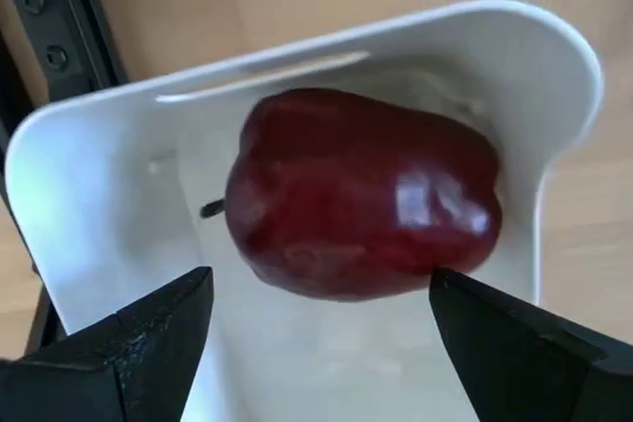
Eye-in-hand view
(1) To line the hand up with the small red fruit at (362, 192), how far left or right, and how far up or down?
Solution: 9 millimeters right and 29 millimeters up.
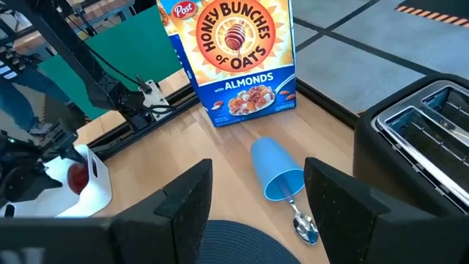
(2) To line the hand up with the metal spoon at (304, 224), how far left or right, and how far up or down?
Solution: 102 millimeters right and 216 millimeters down.
